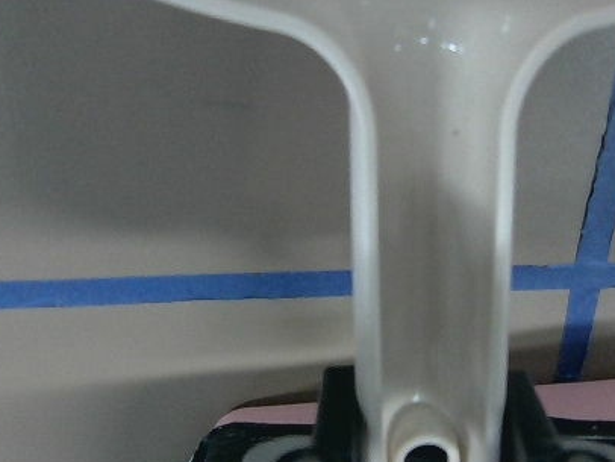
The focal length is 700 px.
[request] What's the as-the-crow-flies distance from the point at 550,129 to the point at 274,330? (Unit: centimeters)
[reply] 10.2 cm
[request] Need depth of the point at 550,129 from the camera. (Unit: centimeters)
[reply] 19.4 cm
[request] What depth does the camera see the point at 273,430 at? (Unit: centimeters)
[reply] 22.0 cm
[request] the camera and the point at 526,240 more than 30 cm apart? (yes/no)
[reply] no
